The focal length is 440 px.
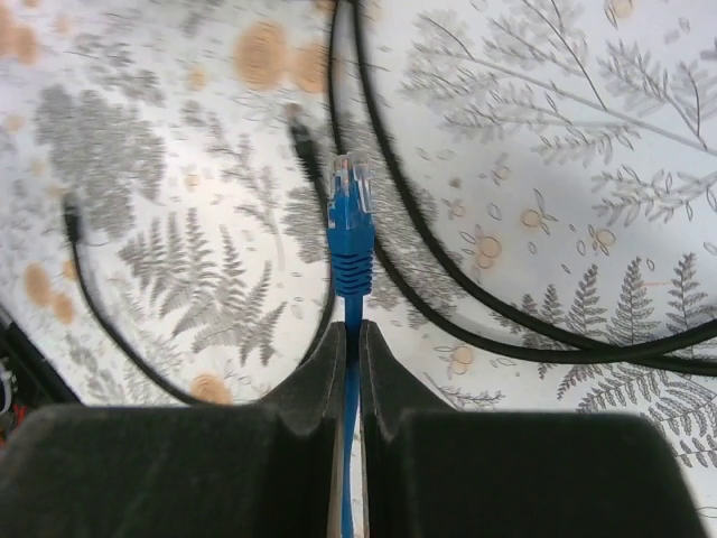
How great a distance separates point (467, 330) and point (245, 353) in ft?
0.505

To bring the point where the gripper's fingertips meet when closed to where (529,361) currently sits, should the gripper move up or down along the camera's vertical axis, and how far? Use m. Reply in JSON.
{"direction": "down", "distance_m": 0.023}

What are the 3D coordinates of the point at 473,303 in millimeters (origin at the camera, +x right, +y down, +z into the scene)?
(60, 15, 232)

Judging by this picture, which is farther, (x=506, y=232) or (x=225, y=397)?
(x=225, y=397)

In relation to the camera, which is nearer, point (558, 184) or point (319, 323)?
point (558, 184)

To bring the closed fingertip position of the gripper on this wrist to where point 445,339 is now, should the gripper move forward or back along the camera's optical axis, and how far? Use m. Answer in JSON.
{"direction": "forward", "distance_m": 0.092}

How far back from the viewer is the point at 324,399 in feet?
0.268

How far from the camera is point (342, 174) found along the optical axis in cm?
12.8

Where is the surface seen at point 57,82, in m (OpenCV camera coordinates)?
(-0.241, -0.153, 0.348)

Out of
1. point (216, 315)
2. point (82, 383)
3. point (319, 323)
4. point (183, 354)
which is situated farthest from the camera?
point (82, 383)

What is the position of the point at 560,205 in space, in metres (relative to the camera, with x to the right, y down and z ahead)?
(0.096, -0.032, 0.208)

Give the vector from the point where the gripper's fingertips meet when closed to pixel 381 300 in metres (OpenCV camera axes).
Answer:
(0.014, -0.004, 0.105)

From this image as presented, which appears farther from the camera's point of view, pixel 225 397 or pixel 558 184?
pixel 225 397

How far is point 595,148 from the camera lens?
198 millimetres

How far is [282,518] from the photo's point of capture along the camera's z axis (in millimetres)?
43

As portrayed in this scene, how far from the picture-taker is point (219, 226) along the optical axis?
0.976 ft

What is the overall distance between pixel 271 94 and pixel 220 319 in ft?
0.505

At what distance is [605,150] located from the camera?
0.197 m

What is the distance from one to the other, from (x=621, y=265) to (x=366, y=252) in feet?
0.443

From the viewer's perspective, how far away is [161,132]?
0.308 meters

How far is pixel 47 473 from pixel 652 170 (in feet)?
0.745

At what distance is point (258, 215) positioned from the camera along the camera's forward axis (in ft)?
0.926

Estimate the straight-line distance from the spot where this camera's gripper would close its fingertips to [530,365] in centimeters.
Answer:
12.0

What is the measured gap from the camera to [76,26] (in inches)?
12.99

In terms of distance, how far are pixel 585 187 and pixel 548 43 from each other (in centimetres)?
6.9

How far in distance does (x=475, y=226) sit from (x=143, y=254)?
0.247 meters

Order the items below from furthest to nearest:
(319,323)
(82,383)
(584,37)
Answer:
(82,383), (319,323), (584,37)
